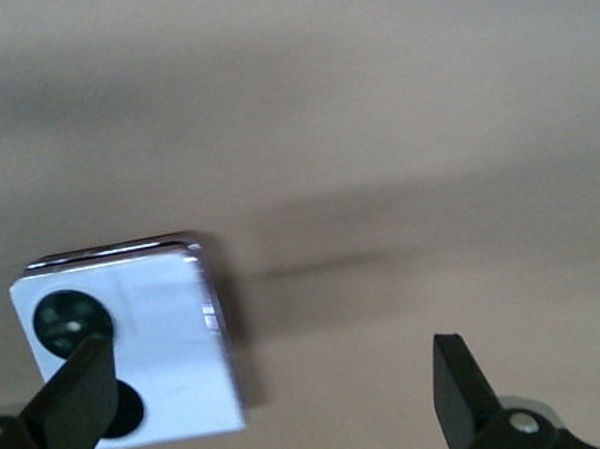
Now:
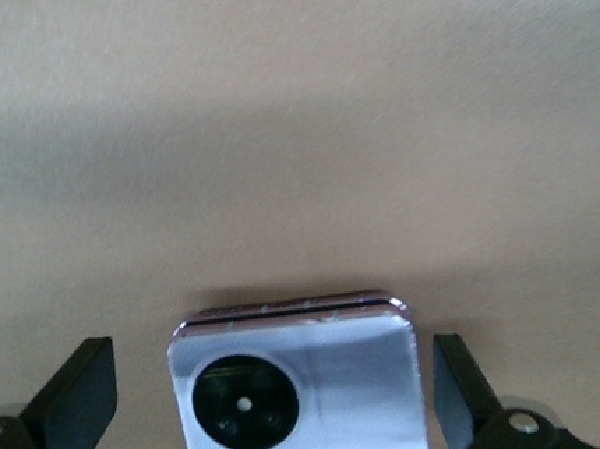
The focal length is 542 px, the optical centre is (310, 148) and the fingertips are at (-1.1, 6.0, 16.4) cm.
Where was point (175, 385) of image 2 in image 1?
[18, 315]
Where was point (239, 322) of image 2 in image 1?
[65, 266]
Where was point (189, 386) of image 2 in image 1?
[29, 316]
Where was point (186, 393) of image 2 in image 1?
[28, 321]
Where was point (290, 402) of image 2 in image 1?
[108, 324]
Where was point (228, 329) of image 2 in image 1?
[55, 272]
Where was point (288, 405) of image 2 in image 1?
[107, 327]
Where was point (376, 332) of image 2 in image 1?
[168, 267]
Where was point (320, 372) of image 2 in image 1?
[130, 300]
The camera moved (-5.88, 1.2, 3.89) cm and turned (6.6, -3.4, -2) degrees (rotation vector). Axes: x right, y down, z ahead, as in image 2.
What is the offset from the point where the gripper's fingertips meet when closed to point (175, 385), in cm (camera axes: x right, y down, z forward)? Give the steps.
Match in image 1: (18, 315)
Lens distortion: small
Without the rotation = (18, 315) rotated by (-6.6, 3.4, 2) degrees = (40, 370)
Disparity in x = 40 - 175 = -135 px
Pixels from centre = 40 - 310 = -270 px
Depth = (focal length · move right - pixels from centre · move ahead) / disparity = (542 · (-5.88) - (-270) · 3.89) / (-135) = (-3186.96 - (-1050.3)) / (-135) = -2136.66 / (-135) = 15.8 cm
Right of the camera = (x - centre x) · depth / focal length = (175 - 310) · 15.8 / 542 = -3.9 cm
Down from the camera = (y - centre y) · depth / focal length = (385 - 148) · 15.8 / 542 = 6.9 cm
Offset = (right, down, depth) - fingertips = (-3.9, 6.9, 15.8) - (-1.1, 6.0, 16.4) = (-2.8, 0.9, -0.6) cm
Would closing now pinch that exact spot? maybe
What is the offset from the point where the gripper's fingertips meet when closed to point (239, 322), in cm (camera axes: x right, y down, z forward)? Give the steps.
Match in image 1: (65, 266)
Lens distortion: small
Without the rotation = (65, 266) rotated by (-6.6, 3.4, 2) degrees = (91, 321)
Disparity in x = 91 - 239 = -148 px
Pixels from centre = 91 - 310 = -219 px
Depth = (focal length · move right - pixels from centre · move ahead) / disparity = (542 · (-5.88) - (-219) · 3.89) / (-148) = (-3186.96 - (-851.91)) / (-148) = -2335.05 / (-148) = 15.8 cm
Right of the camera = (x - centre x) · depth / focal length = (239 - 310) · 15.8 / 542 = -2.1 cm
Down from the camera = (y - centre y) · depth / focal length = (322 - 148) · 15.8 / 542 = 5.1 cm
Offset = (right, down, depth) - fingertips = (-2.1, 5.1, 15.8) - (-1.1, 6.0, 16.4) = (-1.0, -0.9, -0.6) cm
Would closing now pinch that exact spot? yes
